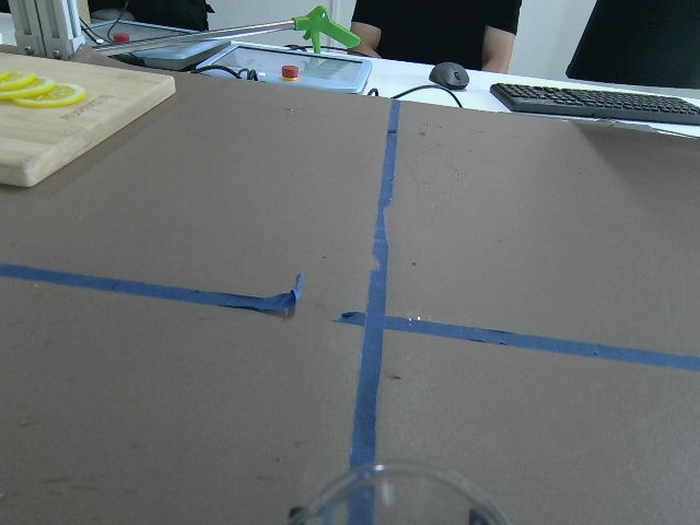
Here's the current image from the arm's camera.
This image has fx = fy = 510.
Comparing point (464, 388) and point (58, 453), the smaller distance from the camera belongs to point (58, 453).
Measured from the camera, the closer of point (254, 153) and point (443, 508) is point (443, 508).
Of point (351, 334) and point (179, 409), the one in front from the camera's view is point (179, 409).
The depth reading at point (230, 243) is 31.0 cm.
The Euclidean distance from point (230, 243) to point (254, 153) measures 14.1 cm.
